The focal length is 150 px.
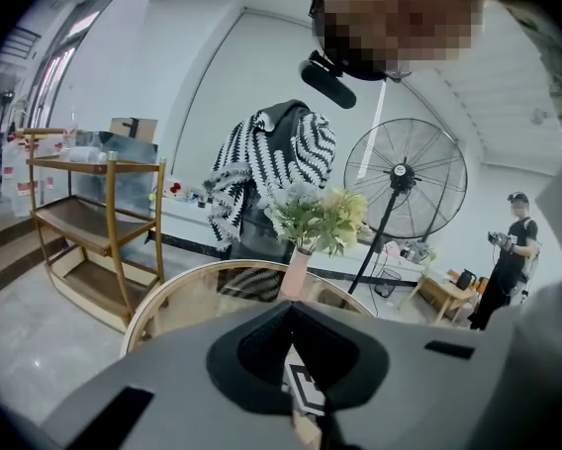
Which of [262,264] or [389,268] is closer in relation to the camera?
[262,264]

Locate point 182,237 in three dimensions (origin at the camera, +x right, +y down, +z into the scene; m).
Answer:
(-0.820, 0.103, 1.119)

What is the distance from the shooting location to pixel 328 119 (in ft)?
3.782

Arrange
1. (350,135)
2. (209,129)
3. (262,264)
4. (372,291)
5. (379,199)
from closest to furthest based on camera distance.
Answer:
(262,264), (379,199), (209,129), (350,135), (372,291)

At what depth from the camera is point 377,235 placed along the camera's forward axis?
34.08 inches

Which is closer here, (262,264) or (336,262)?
(262,264)

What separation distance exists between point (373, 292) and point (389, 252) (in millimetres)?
561

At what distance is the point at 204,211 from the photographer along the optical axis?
3.570 feet

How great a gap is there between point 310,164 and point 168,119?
1123 mm

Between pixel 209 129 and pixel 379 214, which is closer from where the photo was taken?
pixel 379 214

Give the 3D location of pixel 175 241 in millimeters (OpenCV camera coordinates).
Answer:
(-894, 137, 1119)

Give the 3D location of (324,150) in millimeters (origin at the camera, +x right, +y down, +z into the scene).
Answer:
(194, -341, 629)

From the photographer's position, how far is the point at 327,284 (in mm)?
494

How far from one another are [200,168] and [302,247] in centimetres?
119.5

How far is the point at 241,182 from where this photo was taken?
63.1cm

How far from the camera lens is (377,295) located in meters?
1.315

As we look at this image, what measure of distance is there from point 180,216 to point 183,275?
3.124 feet

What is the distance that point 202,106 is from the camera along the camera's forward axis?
39.12 inches

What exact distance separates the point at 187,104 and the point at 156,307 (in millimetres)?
1477

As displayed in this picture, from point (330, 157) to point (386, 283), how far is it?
1485 millimetres

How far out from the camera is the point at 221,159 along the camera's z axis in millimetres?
646

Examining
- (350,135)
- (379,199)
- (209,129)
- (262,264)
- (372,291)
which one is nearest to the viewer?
(262,264)

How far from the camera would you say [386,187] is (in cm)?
78.6
